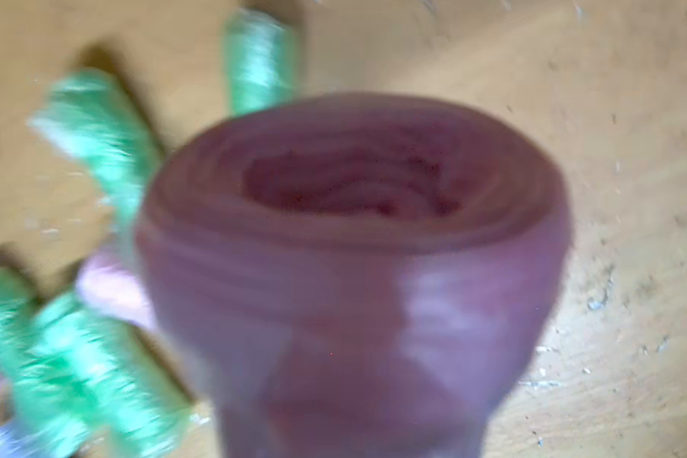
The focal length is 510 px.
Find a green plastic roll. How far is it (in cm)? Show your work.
Position in the image: (262, 47)
Edges: (224, 63), (298, 58)
Apparent span = sqrt((298 - 224)^2 + (63 - 58)^2) = 74 px
Physical span ≈ 3.7 cm
Depth = focal length * physical span / apparent span = 510 * 3.7 / 74 = 25.5 cm
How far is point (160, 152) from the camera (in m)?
0.30
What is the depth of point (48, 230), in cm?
32.2
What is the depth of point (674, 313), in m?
0.26
